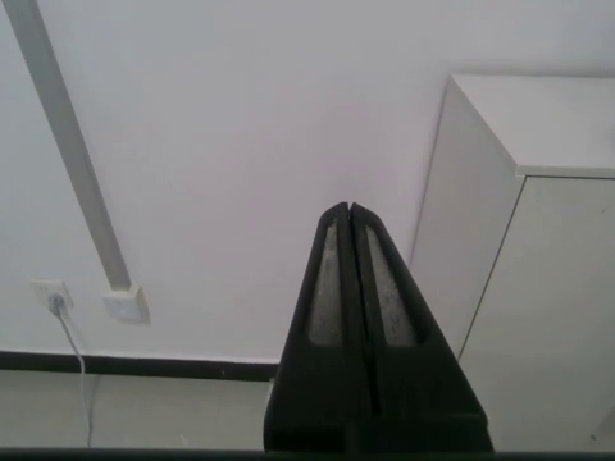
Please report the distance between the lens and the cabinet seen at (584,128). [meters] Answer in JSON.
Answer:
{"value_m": 0.445}
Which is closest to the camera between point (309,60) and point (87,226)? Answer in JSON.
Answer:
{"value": "point (309,60)"}
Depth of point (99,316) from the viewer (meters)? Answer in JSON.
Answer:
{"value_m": 0.985}
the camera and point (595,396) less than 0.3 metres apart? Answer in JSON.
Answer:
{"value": false}
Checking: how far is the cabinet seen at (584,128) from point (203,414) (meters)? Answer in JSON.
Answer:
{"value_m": 0.990}
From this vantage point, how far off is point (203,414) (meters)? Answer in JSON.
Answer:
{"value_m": 1.035}
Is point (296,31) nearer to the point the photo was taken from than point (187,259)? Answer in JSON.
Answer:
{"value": true}
